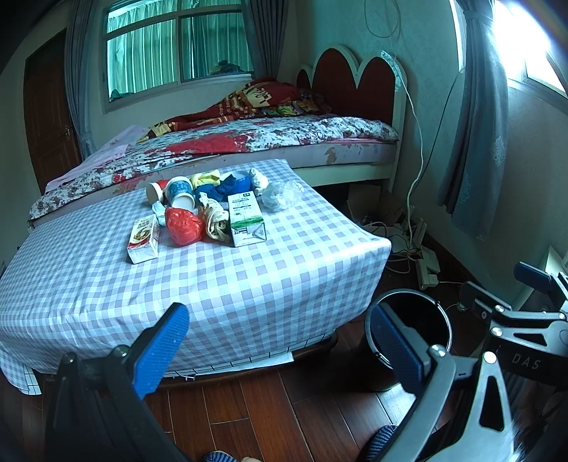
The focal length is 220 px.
> Check if the small red-and-white box at pixel (144, 240) is closer to camera than point (326, 152).
yes
> Say which is nearer to the lens: the bed at pixel (266, 139) or the checked tablecloth at pixel (231, 284).
The checked tablecloth is in front.
> How far is the blue rag at pixel (222, 188) from the small red-and-white box at pixel (144, 240)? (in centimetres)
About 20.1 centimetres apart.
> Camera-wise, the blue rag at pixel (222, 188) or the green-and-white carton at pixel (246, 219), which is closer?
the green-and-white carton
